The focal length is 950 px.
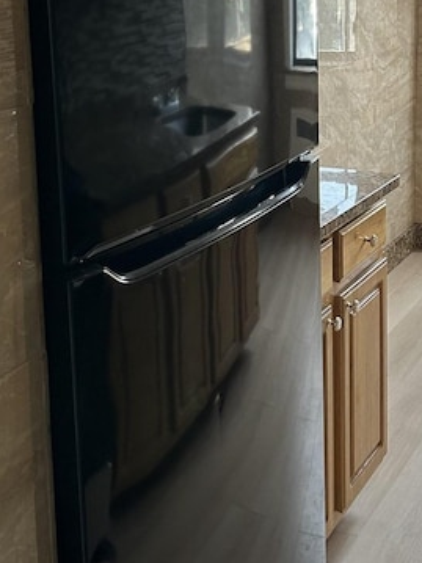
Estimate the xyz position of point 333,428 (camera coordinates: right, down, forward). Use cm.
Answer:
(30, 36, 241)

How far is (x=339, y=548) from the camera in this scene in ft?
8.61

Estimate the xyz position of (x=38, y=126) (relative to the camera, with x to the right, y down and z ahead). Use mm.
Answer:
(-196, -176, 1072)

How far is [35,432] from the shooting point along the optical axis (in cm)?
117

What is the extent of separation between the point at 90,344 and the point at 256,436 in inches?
20.2

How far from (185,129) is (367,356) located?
1.39 meters

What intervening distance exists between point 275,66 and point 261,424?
0.59 m

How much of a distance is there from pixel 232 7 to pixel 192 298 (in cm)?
43

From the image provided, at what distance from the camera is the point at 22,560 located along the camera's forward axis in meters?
1.18

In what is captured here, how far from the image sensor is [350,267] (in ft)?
7.90

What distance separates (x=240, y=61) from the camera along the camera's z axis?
1412 mm

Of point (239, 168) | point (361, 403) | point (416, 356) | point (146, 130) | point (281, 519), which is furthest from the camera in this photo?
point (416, 356)

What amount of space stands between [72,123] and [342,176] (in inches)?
67.7

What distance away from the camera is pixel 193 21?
4.20ft

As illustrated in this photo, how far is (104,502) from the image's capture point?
127 centimetres

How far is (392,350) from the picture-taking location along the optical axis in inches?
147

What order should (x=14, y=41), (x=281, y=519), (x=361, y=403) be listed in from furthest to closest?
1. (x=361, y=403)
2. (x=281, y=519)
3. (x=14, y=41)

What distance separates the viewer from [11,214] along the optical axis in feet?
3.50

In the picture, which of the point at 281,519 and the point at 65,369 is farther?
the point at 281,519

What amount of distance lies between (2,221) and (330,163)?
110 inches

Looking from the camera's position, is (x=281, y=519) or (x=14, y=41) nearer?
(x=14, y=41)

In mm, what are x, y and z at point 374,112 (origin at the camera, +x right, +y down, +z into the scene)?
(717, -740, 4097)

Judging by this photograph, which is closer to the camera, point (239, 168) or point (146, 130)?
point (146, 130)
